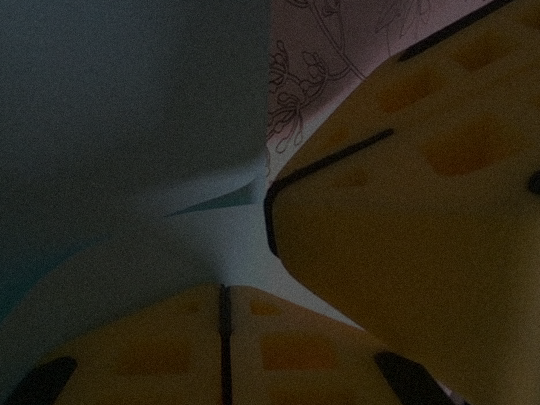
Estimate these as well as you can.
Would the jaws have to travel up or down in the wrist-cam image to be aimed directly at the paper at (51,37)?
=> Up.
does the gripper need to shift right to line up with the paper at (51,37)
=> No.
